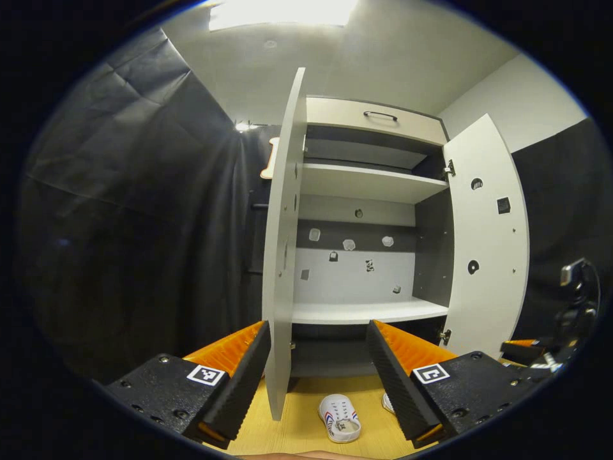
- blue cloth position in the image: can't see any blue cloth
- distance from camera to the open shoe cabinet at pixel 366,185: 0.615 m
